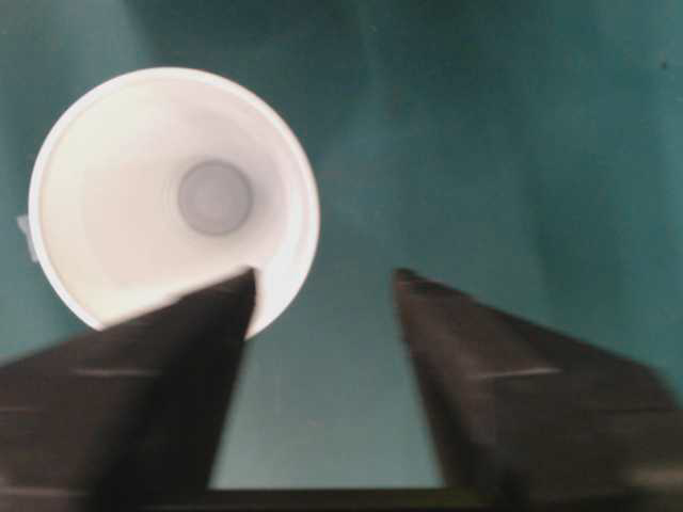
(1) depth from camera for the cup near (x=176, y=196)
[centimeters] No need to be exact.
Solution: It's roughly 26 centimeters from the lens.
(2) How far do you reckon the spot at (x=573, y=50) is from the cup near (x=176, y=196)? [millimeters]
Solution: 160 millimeters or so.
